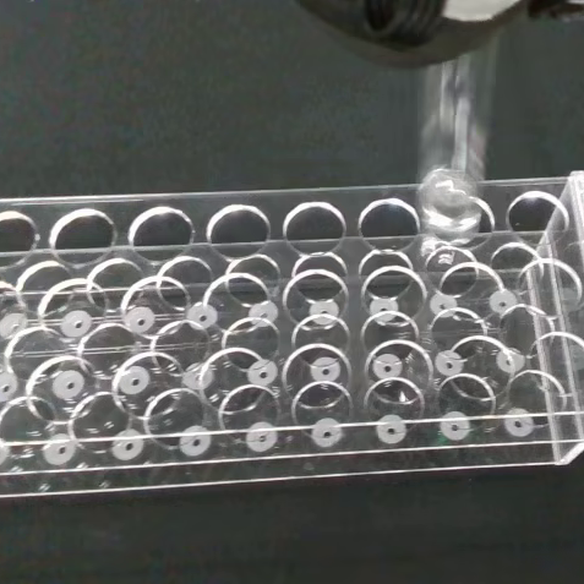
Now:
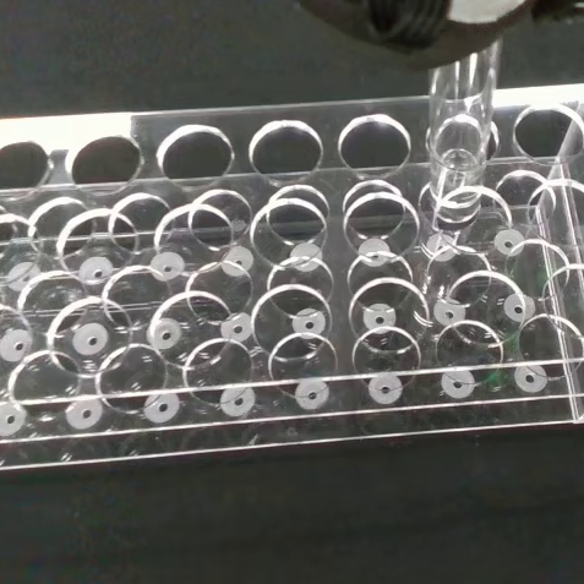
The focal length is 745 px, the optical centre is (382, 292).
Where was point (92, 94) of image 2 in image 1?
[140, 162]
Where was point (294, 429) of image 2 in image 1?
[310, 464]
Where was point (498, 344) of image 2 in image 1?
[491, 398]
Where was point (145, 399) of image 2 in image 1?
[182, 436]
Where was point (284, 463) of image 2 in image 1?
[300, 494]
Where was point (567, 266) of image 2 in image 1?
[551, 331]
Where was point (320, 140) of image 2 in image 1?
[343, 218]
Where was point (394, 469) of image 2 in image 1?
[397, 503]
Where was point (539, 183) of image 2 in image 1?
[529, 254]
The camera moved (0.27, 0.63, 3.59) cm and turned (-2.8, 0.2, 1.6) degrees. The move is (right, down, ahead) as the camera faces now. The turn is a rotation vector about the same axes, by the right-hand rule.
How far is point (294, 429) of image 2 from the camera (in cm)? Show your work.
In image 1: (310, 464)
Lens distortion: small
Corrected for the turn = (310, 464) rotated by (2.8, -0.2, -1.6) degrees = (312, 428)
Parallax in x = 312 - 294 = 18 px
Pixels from centre = 312 - 382 = -70 px
Depth = (focal length * move right - pixels from centre * move ahead) / parallax = (745 * 0.27 - (-70) * 3.59) / 18 = (201.15 - (-251.3)) / 18 = 452.45 / 18 = 25.1 cm
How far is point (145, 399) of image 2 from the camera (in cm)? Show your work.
In image 1: (182, 436)
Lens distortion: small
Corrected for the turn = (182, 436) rotated by (2.8, -0.2, -1.6) degrees = (184, 404)
Parallax in x = 184 - 145 = 39 px
Pixels from centre = 184 - 382 = -198 px
Depth = (focal length * move right - pixels from centre * move ahead) / parallax = (745 * 0.27 - (-198) * 3.59) / 39 = (201.15 - (-710.82)) / 39 = 911.97 / 39 = 23.4 cm
